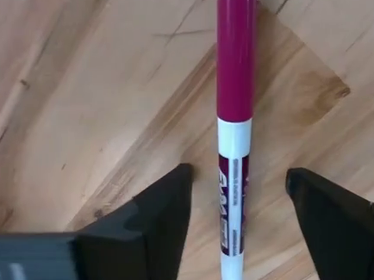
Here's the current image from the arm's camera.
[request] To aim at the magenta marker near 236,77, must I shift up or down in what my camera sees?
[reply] up
